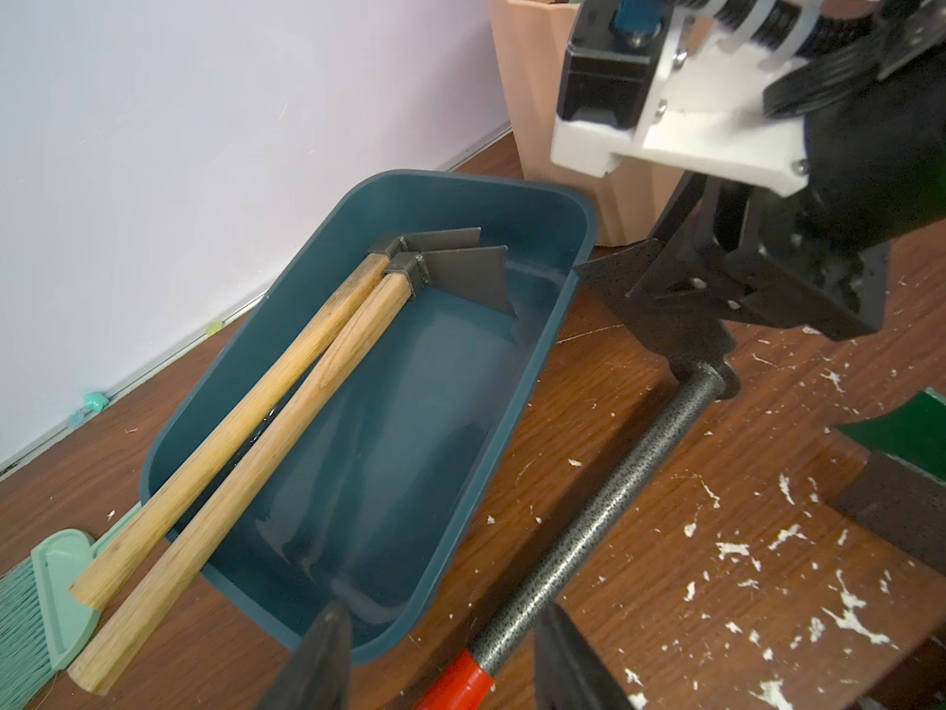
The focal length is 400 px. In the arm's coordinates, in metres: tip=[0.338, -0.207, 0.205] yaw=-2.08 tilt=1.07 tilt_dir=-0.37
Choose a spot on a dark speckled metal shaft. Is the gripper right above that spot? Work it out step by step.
Dark speckled metal shaft: at (704, 385)
Going straight down, the gripper lands at: (506, 645)
Gap right in the picture ≈ 0.140 m
Gap up in the picture ≈ 0.129 m
Picture right, in the arm's axes = (cos(yaw), sin(yaw)) = (cos(-2.08), sin(-2.08)) = (-0.487, -0.873)
Picture up, in the arm's axes = (-sin(yaw), cos(yaw)) = (0.873, -0.487)
Move = gap right · picture right + gap up · picture up = 0.140 · (-0.487, -0.873) + 0.129 · (0.873, -0.487) = (0.044, -0.185) m
Goal = tip + move = (0.338, -0.207) + (0.044, -0.185) = (0.382, -0.392) m
Distance to move = √(0.044² + (-0.185)²) = 0.190 m
Lined up (within 0.02 m)? 0.190 ≥ 0.02, so no
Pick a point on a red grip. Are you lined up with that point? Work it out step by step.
Red grip: at (462, 686)
Going straight down, the gripper lands at: (506, 645)
Gap right in the picture ≈ -0.026 m
Gap up in the picture ≈ -0.018 m
Picture right, in the arm's axes = (cos(yaw), sin(yaw)) = (cos(-2.08), sin(-2.08)) = (-0.487, -0.873)
Picture up, in the arm's axes = (-sin(yaw), cos(yaw)) = (0.873, -0.487)
Move = gap right · picture right + gap up · picture up = -0.026 · (-0.487, -0.873) + (-0.018) · (0.873, -0.487) = (-0.003, 0.031) m
Goal = tip + move = (0.338, -0.207) + (-0.003, 0.031) = (0.335, -0.176) m
Distance to move = √((-0.003)² + 0.031²) = 0.031 m
Lined up (within 0.02 m)? 0.031 ≥ 0.02, so no
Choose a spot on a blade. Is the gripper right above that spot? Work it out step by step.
Blade: at (465, 273)
Going straight down, the gripper lands at: (506, 645)
Gap right in the picture ≈ -0.009 m
Gap up in the picture ≈ 0.266 m
Picture right, in the arm's axes = (cos(yaw), sin(yaw)) = (cos(-2.08), sin(-2.08)) = (-0.487, -0.873)
Picture up, in the arm's axes = (-sin(yaw), cos(yaw)) = (0.873, -0.487)
Move = gap right · picture right + gap up · picture up = -0.009 · (-0.487, -0.873) + 0.266 · (0.873, -0.487) = (0.237, -0.122) m
Goal = tip + move = (0.338, -0.207) + (0.237, -0.122) = (0.575, -0.329) m
Distance to move = √(0.237² + (-0.122)²) = 0.267 m
Lined up (within 0.02 m)? 0.267 ≥ 0.02, so no
